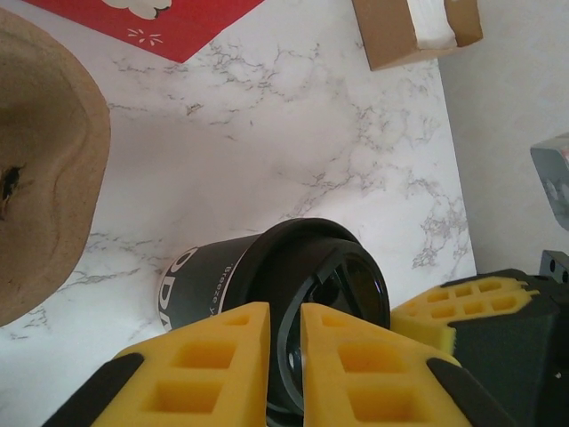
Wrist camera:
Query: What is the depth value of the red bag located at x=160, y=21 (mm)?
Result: 180 millimeters, roughly.
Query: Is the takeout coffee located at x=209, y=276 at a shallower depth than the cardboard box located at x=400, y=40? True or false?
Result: true
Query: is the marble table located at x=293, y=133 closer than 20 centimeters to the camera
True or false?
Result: false
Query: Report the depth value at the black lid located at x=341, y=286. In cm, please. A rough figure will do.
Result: Close to 14 centimeters.
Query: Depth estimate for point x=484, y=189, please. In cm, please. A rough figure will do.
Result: About 56 centimeters from the camera.
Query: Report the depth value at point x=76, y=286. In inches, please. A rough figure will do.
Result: I'd estimate 7 inches.
